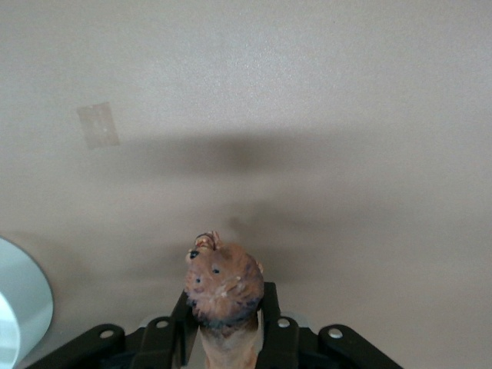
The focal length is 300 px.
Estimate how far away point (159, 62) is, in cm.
19.8
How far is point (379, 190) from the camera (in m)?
0.223
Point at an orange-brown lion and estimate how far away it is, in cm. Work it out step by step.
Position in the image: (224, 284)
Edges: (187, 300), (260, 300)
Apparent size = 260 - 187 = 73 px
Actual size ≈ 3.1 cm
Distance from the camera = focal length × actual size / apparent size = 300 × 3.1 / 73 = 12.7 cm
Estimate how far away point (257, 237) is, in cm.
23.0
